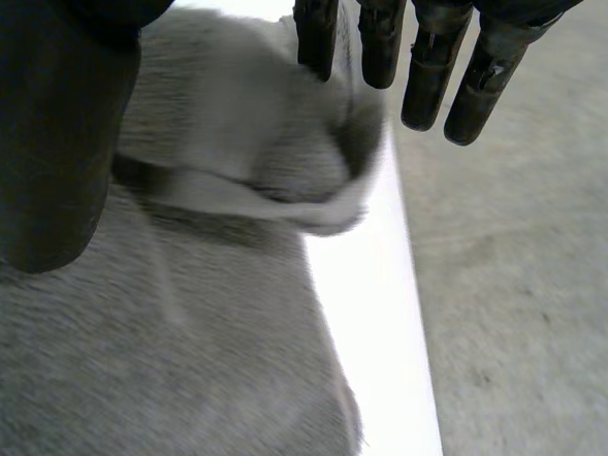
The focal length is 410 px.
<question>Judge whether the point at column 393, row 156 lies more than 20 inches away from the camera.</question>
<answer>Yes.</answer>
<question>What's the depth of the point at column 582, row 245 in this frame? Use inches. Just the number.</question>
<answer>21.3</answer>
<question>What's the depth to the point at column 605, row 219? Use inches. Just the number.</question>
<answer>21.0</answer>
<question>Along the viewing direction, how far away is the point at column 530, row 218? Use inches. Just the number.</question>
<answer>22.7</answer>
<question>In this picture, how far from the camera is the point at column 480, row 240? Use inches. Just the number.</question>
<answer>23.8</answer>
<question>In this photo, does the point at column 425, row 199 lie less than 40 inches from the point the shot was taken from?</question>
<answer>Yes.</answer>
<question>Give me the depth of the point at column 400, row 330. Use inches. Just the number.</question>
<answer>21.3</answer>
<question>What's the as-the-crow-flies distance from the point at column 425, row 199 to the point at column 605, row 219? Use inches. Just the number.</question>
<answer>9.3</answer>
